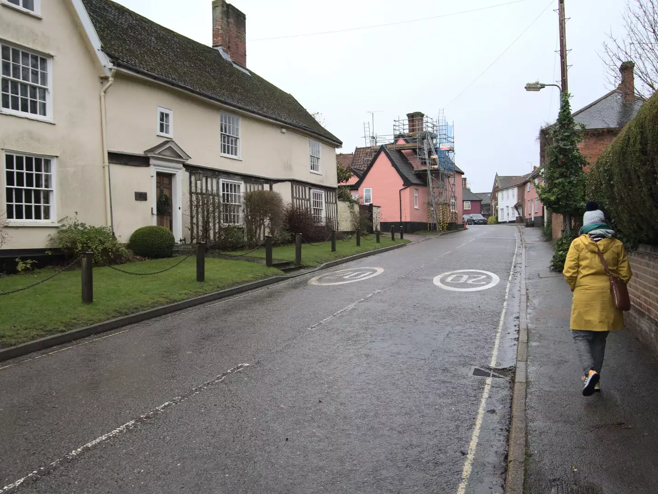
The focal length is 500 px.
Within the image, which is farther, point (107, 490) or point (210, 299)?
point (210, 299)

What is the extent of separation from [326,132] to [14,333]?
2367cm

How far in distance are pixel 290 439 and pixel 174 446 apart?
0.96 metres

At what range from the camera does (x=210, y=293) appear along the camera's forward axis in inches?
446

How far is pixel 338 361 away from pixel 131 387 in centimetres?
248

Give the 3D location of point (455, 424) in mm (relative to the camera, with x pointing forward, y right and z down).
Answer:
(4615, 1154, 1618)

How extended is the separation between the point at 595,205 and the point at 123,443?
557 cm

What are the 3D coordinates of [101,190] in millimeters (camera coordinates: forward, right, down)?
(15236, -6959, -1732)

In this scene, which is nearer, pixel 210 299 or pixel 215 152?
pixel 210 299

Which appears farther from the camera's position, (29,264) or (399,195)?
(399,195)

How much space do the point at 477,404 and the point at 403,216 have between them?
36.6 metres

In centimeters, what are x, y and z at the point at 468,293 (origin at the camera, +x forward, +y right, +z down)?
(1136, 312, 105)

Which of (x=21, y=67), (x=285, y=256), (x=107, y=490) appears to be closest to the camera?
(x=107, y=490)

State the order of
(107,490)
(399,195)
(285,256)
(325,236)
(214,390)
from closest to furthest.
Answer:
(107,490) < (214,390) < (285,256) < (325,236) < (399,195)

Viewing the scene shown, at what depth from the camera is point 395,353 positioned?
22.4ft

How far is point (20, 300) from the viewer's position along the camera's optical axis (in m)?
9.11

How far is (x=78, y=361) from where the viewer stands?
22.0ft

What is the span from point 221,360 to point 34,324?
3542mm

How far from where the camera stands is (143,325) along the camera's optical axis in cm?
886

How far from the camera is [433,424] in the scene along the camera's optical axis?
4.59 metres

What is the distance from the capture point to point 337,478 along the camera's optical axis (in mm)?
3616

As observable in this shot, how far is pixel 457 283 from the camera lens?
12.7 metres

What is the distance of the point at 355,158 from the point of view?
5036cm
